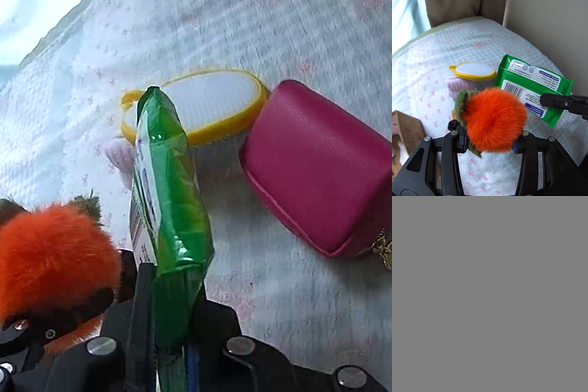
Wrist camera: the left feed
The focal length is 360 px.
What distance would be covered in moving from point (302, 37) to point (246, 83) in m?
0.066

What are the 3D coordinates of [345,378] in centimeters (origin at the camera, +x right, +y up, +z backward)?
(3.2, -3.8, -6.5)

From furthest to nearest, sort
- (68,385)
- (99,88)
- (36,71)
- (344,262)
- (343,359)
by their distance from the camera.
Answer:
(36,71), (99,88), (344,262), (343,359), (68,385)

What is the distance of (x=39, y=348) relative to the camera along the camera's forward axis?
128mm

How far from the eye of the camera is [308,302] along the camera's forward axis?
7.84 inches

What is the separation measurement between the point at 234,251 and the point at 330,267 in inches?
2.79

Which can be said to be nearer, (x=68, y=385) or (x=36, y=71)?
(x=68, y=385)

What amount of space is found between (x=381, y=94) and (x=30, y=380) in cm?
23.5

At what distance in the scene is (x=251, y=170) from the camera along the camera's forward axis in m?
0.220

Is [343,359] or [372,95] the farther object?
[372,95]

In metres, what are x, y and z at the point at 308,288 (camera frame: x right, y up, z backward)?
(0.067, -0.055, -0.202)

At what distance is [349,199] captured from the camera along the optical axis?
164 mm

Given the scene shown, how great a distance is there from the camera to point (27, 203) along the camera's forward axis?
1.595ft

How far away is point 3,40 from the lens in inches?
38.89

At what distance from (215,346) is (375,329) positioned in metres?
0.131

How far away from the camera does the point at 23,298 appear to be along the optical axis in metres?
0.134

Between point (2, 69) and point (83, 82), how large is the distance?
0.852 m

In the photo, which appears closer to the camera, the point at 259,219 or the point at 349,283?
the point at 349,283

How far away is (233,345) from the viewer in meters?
0.077

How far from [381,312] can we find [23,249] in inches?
7.07

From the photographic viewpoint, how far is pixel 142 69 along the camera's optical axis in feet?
1.307

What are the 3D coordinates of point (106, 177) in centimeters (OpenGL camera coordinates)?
(-9.5, 1.9, -37.8)

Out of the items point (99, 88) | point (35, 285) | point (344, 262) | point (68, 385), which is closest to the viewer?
point (68, 385)
